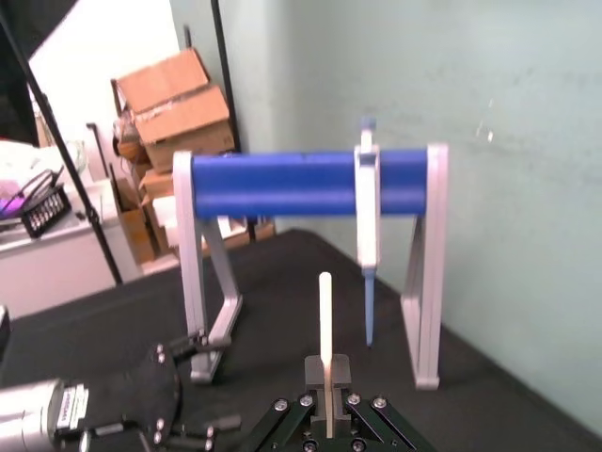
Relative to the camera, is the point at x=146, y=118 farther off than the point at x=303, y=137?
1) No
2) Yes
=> 2
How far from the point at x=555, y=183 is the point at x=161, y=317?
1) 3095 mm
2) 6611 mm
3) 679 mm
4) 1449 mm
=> 3
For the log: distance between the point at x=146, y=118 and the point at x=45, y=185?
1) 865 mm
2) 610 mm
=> 2
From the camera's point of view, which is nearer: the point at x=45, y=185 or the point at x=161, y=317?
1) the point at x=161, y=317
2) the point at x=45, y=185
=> 1
